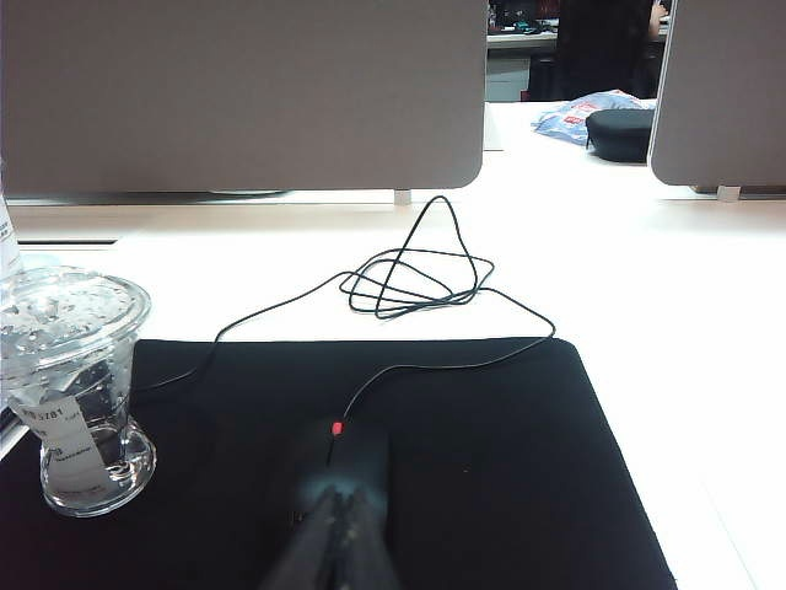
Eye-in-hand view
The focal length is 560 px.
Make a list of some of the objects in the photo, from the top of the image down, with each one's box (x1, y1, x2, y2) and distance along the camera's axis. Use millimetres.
1. black office chair: [555, 0, 652, 100], 3104 mm
2. blue plastic package: [532, 90, 653, 145], 1032 mm
3. black case: [586, 109, 655, 163], 849 mm
4. clear plastic bottle: [0, 189, 22, 279], 533 mm
5. clear plastic cup: [0, 267, 156, 517], 250 mm
6. black mouse pad: [0, 338, 675, 590], 306 mm
7. black computer mouse: [265, 419, 389, 527], 284 mm

